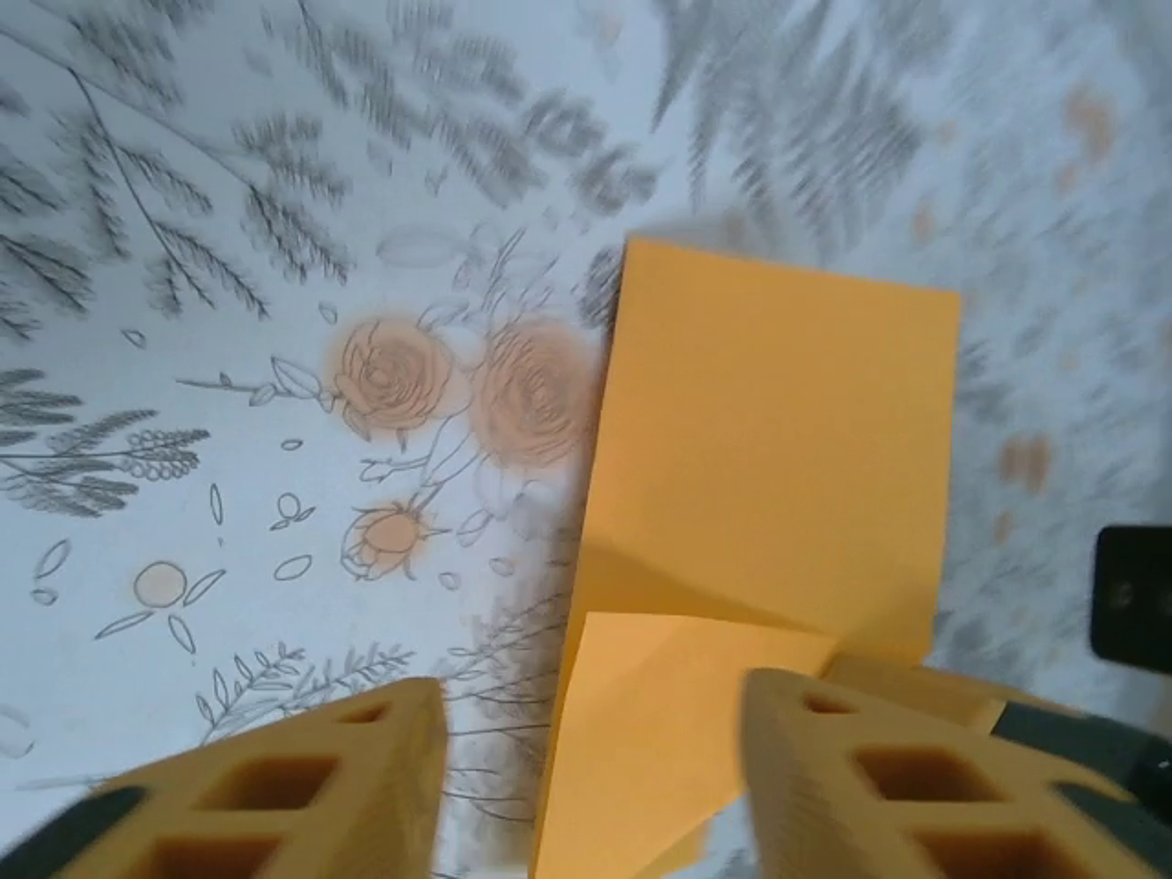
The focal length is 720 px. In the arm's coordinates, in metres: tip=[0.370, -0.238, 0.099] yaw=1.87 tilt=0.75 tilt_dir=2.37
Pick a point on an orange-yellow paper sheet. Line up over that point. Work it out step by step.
Orange-yellow paper sheet: at (771, 475)
Spot straight below the gripper: (337, 562)
Gap right in the image ≈ 0.108 m
Gap up in the image ≈ 0.012 m
Image right, in the arm's axes = (cos(yaw), sin(yaw)) = (cos(1.87), sin(1.87)) = (-0.295, 0.956)
Image up, in the arm's axes = (-sin(yaw), cos(yaw)) = (-0.956, -0.295)
Move = gap right * image right + gap up * image up = 0.108 * (-0.295, 0.956) + 0.012 * (-0.956, -0.295) = (-0.043, 0.100) m
Goal = tip + move = (0.370, -0.238) + (-0.043, 0.100) = (0.327, -0.138) m
Distance to move = sqrt((-0.043)^2 + 0.100^2) = 0.109 m
Lined up before the move (within 0.02 m)? 0.109 >= 0.02, so no
